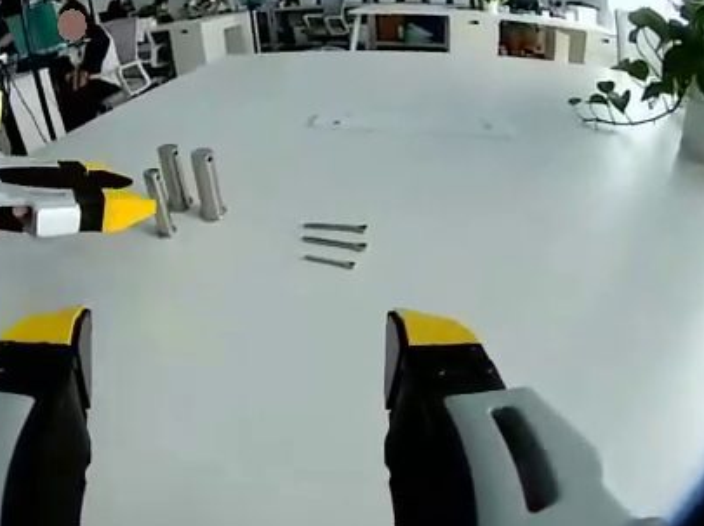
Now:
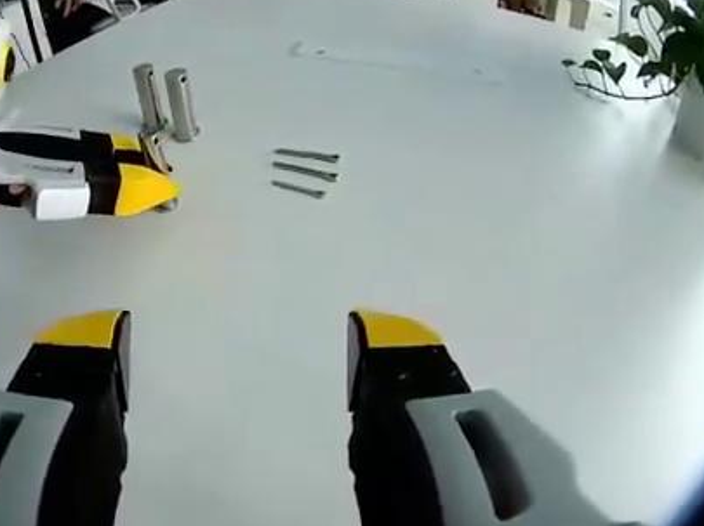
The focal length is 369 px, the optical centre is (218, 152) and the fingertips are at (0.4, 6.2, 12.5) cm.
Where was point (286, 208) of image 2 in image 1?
[318, 279]
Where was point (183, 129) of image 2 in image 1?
[210, 209]
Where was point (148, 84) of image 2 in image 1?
[173, 164]
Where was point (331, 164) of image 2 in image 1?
[359, 234]
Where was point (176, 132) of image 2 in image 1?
[203, 212]
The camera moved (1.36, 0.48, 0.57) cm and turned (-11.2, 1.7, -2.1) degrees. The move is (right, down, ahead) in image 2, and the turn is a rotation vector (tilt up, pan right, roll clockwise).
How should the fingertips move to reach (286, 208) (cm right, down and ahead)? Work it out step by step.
Same point in image 1: (318, 279)
Lens distortion: too large to triangulate
Estimated depth: about 24.9 cm
Right of the camera: about 4.7 cm
Down from the camera: about 3.9 cm
From the fingertips = (right, down, depth) - fingertips = (4.7, 3.9, 24.9) - (0.4, 6.2, 12.5) = (4.3, -2.3, 12.4) cm
Is that point where the fingertips would close? no
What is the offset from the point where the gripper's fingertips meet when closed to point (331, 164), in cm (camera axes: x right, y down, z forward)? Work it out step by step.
Same point in image 1: (359, 234)
Lens distortion: too large to triangulate
Estimated depth: about 28.3 cm
Right of the camera: about 8.9 cm
Down from the camera: about 0.9 cm
From the fingertips = (right, down, depth) - fingertips = (8.9, 0.9, 28.3) - (0.4, 6.2, 12.5) = (8.5, -5.3, 15.8) cm
Is that point where the fingertips would close? no
